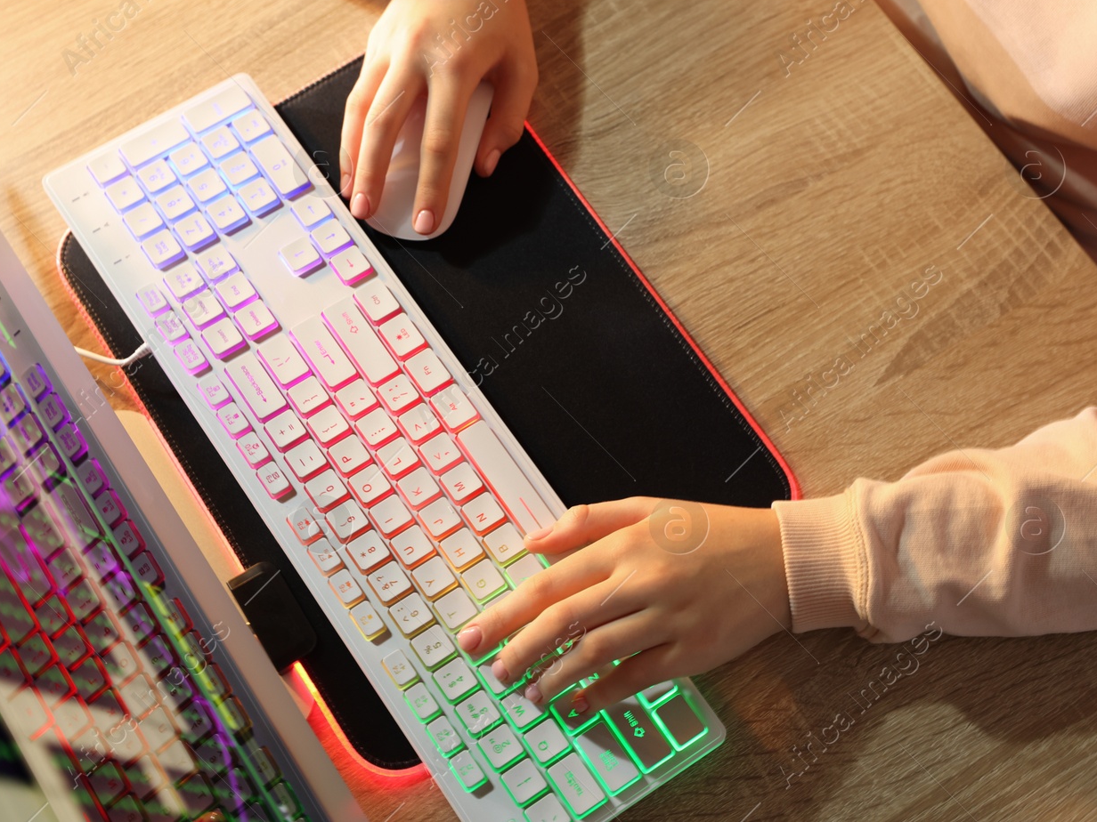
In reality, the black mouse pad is 384 mm wide.
